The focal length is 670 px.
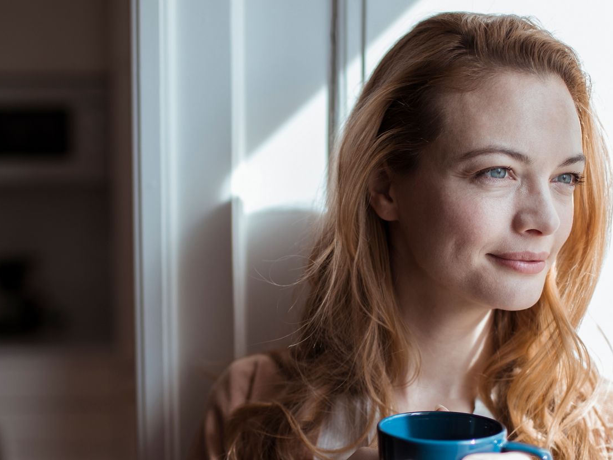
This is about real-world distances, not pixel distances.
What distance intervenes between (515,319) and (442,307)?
15 cm

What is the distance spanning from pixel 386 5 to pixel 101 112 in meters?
2.15

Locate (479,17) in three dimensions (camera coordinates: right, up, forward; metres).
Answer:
(0.22, 0.27, 0.86)

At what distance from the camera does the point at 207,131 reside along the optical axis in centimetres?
99

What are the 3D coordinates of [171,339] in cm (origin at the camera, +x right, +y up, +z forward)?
(-20, -16, 99)

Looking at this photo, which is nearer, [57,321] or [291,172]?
[291,172]

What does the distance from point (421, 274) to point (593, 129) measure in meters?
0.31

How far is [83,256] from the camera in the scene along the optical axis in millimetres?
3289

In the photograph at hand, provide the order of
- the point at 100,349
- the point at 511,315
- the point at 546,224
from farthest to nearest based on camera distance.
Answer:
the point at 100,349
the point at 511,315
the point at 546,224

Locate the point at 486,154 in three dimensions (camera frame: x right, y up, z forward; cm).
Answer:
(20, 9, 76)

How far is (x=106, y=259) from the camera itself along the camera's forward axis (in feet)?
10.8

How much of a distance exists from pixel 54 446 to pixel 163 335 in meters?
2.11

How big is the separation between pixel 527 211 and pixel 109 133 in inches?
96.6

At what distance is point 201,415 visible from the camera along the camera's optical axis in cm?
102

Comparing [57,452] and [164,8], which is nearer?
[164,8]

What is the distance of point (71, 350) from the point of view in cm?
276

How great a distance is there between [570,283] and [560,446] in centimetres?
22

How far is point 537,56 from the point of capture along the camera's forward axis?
2.66ft

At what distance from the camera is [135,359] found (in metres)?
0.98

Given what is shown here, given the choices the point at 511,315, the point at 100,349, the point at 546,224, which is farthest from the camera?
the point at 100,349

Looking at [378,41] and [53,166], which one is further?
[53,166]

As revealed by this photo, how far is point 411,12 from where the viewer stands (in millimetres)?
1019

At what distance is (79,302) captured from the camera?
10.7 feet
